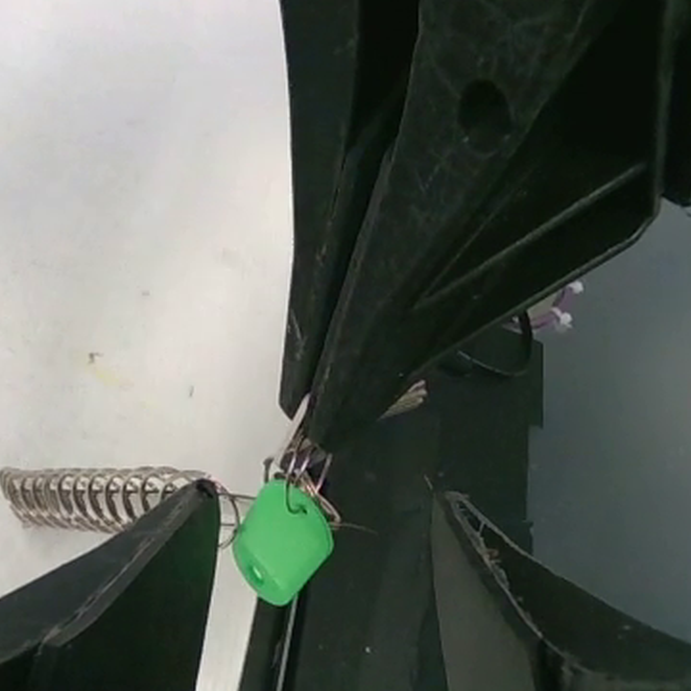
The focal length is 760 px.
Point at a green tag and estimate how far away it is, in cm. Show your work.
Pixel: (283, 542)
Opposite edges: (246, 580), (311, 502)
Size in pixels = √((311 - 246)² + (580 - 502)²) = 102 px
Real size ≈ 2.2 cm
Depth = focal length × real size / size in pixels = 760 × 2.2 / 102 = 16.4 cm
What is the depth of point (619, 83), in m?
0.109
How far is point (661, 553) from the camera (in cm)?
48.9
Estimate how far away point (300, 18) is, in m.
0.106
